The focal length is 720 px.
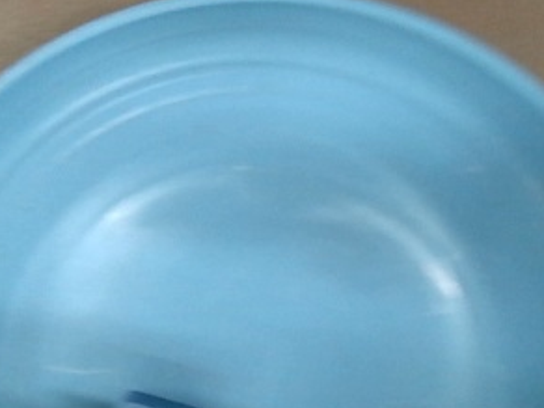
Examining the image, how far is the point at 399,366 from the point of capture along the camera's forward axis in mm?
194

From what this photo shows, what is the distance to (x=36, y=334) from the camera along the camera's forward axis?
18.5 cm

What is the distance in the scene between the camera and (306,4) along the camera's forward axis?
6.53 inches

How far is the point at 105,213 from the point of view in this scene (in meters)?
0.184

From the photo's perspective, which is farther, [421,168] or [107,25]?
[421,168]

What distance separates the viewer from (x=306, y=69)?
17.7 centimetres

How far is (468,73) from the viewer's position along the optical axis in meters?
0.172

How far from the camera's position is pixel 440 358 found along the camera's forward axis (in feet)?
0.636

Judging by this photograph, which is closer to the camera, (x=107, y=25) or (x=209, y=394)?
(x=107, y=25)

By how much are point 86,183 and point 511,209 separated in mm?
106

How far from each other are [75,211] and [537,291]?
11.8cm

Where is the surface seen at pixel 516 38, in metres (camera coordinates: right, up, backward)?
(0.062, 0.042, -0.194)

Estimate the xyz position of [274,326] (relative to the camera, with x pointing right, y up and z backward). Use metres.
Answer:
(0.000, -0.033, -0.191)

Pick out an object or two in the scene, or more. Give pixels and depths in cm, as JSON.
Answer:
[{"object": "blue plate", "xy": [338, 224], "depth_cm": 18.9}]

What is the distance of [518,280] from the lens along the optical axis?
7.42 inches

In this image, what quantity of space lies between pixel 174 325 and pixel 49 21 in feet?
0.282

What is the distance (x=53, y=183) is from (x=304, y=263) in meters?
0.068
